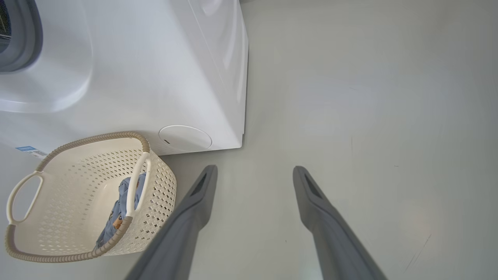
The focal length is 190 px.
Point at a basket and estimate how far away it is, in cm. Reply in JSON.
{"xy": [90, 141], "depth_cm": 38.3}
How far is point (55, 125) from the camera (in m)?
0.35
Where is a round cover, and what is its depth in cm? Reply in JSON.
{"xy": [184, 138], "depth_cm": 39.1}
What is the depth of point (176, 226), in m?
0.06
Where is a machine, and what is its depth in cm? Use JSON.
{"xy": [156, 78], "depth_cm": 25.6}
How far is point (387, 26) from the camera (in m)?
0.53
